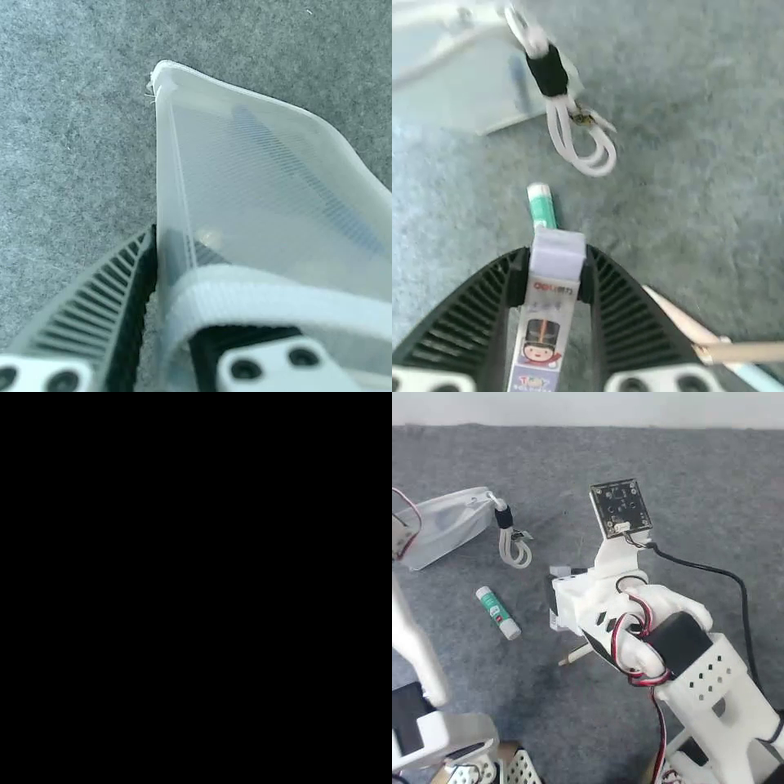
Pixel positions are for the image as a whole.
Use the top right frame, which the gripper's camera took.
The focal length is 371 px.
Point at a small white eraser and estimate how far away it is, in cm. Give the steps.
Pixel: (547, 306)
Opposite edges: (521, 309), (571, 319)
Apparent size = sqrt((571 - 521)**2 + (319 - 309)**2) = 51 px
True size ~ 1.8 cm
Distance = focal length * true size / apparent size = 371 * 1.8 / 51 = 13.1 cm
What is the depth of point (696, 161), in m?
0.309
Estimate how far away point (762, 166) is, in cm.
29.1
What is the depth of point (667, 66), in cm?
35.5
